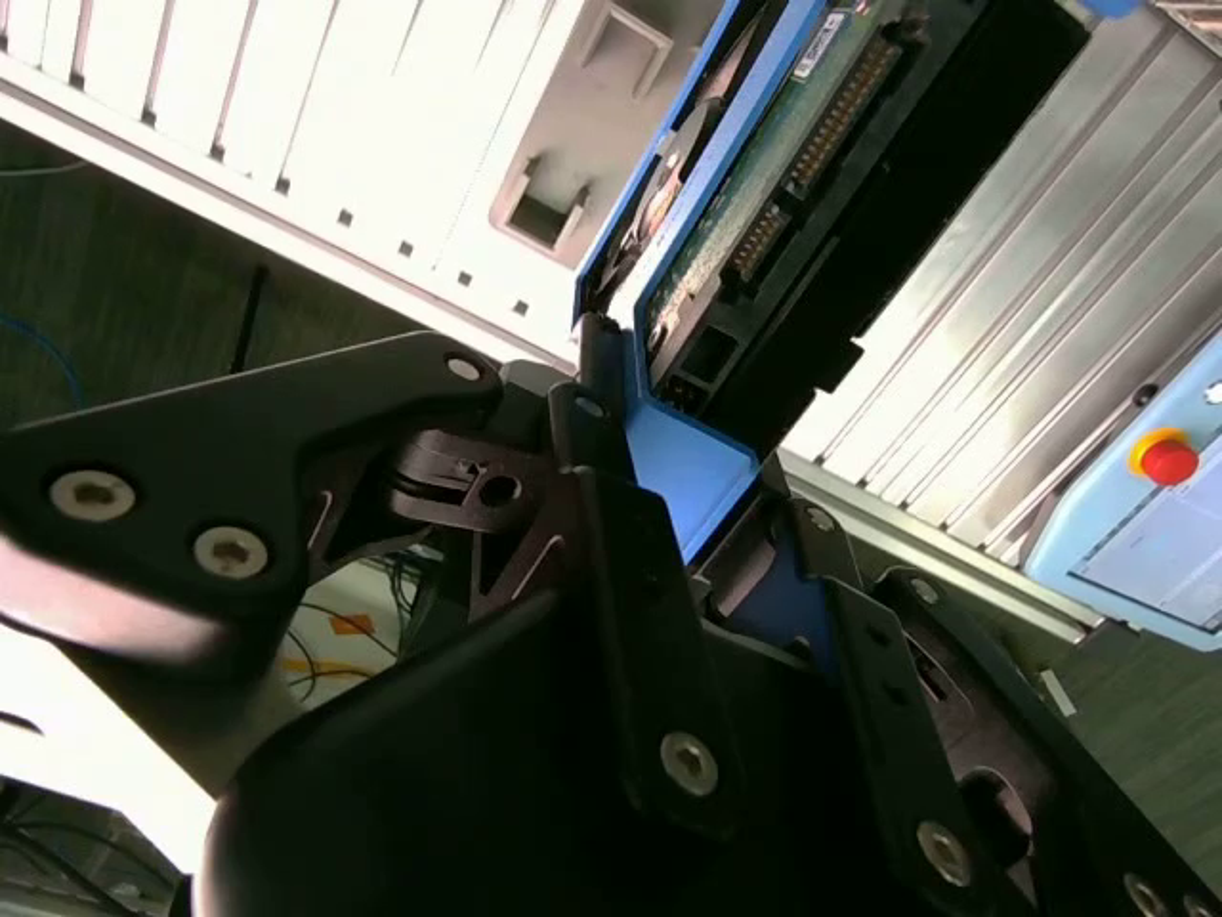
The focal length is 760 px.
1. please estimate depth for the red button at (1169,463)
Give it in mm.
about 472mm
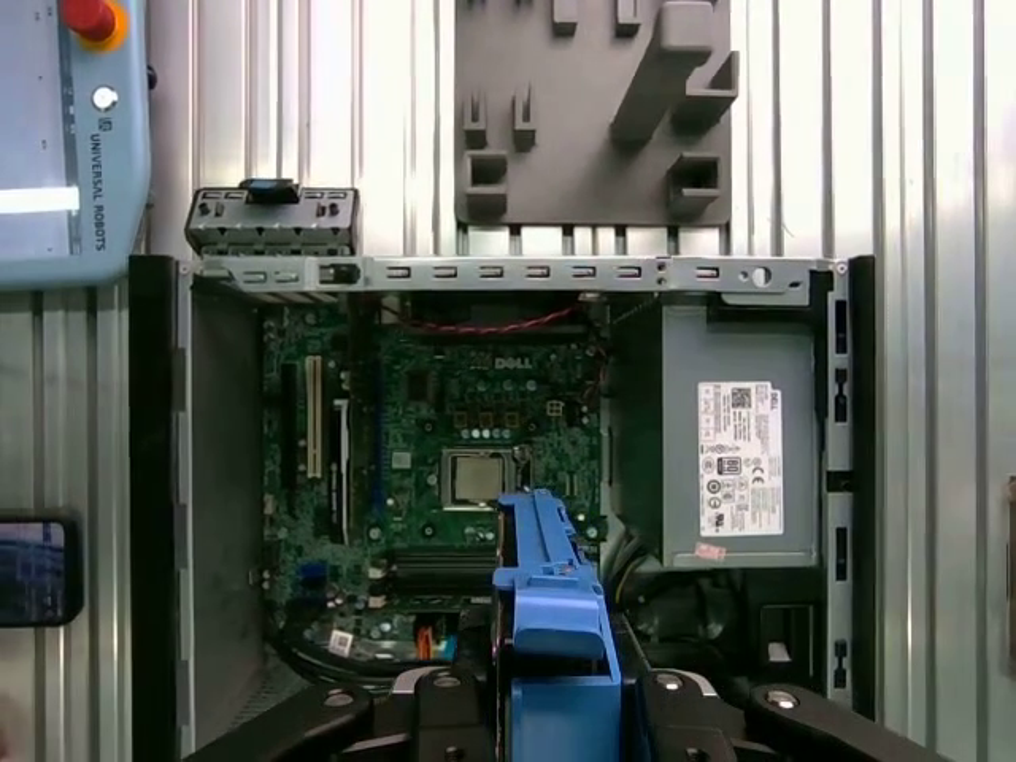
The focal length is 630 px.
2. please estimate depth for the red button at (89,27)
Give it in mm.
about 408mm
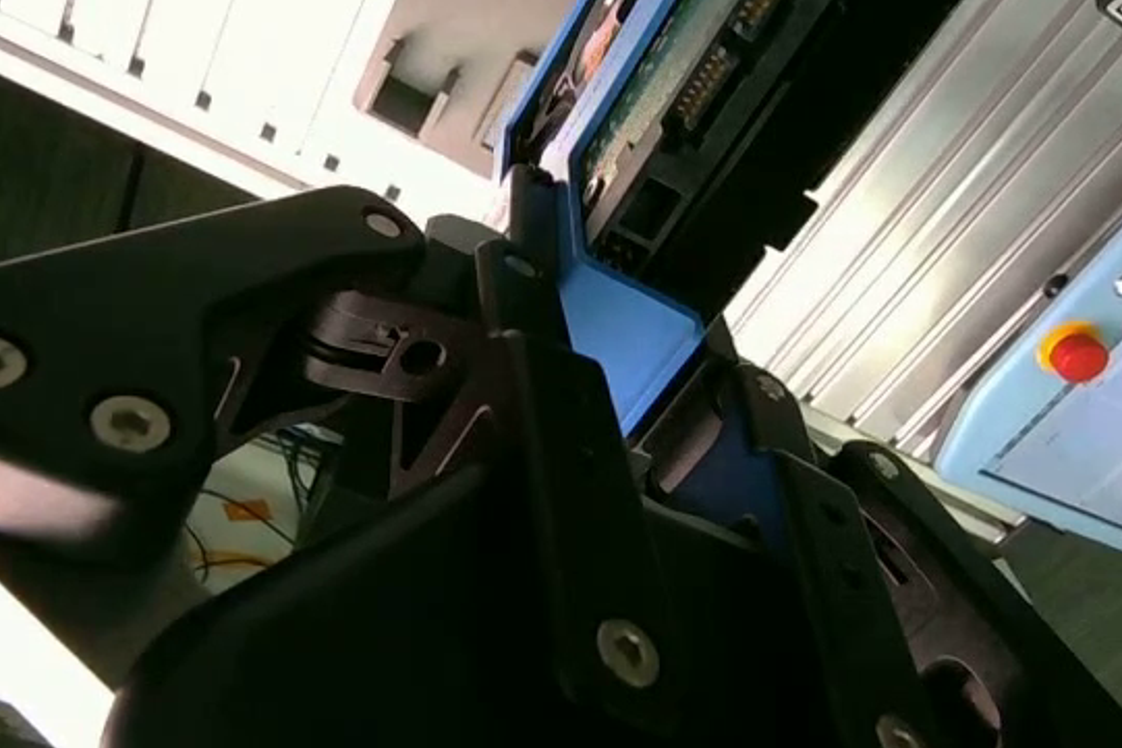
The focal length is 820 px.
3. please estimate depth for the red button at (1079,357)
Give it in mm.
about 483mm
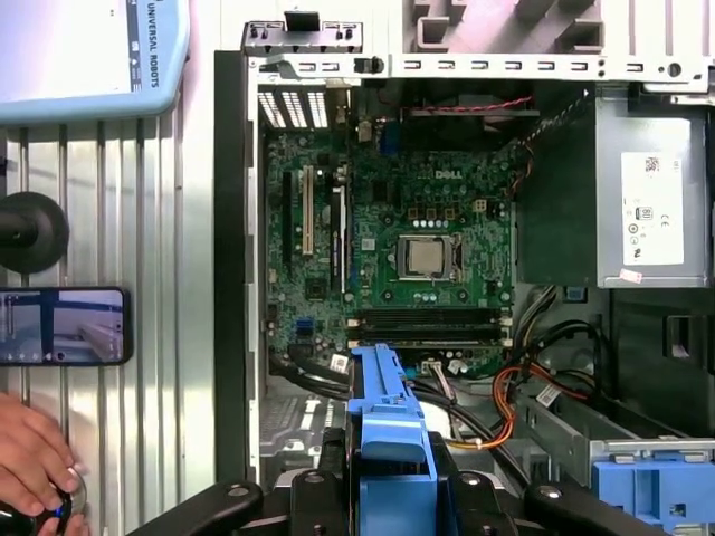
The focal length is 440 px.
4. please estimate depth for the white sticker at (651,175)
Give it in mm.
about 303mm
